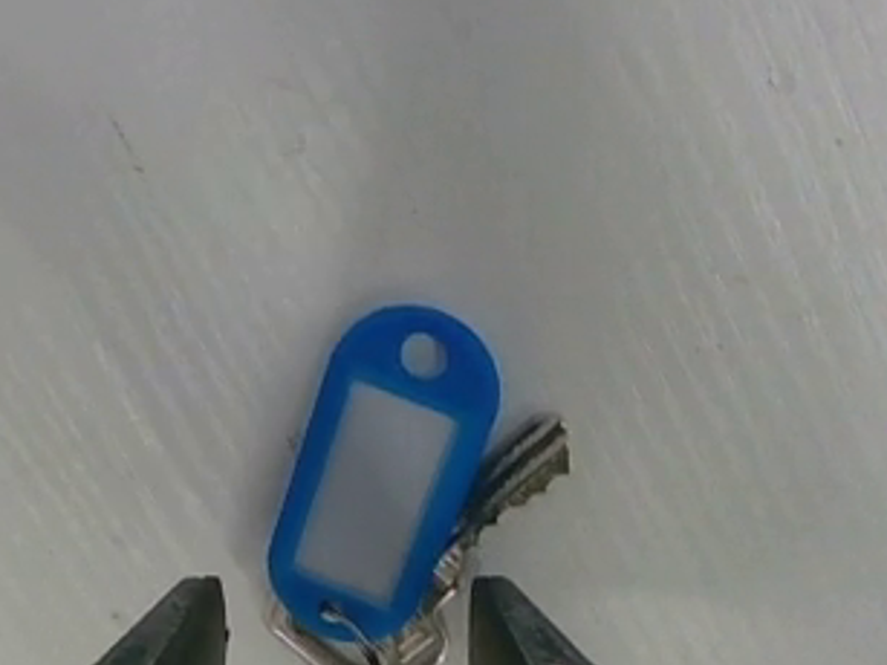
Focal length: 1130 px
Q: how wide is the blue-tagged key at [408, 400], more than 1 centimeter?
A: yep
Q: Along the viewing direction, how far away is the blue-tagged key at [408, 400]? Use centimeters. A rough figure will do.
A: about 14 centimeters
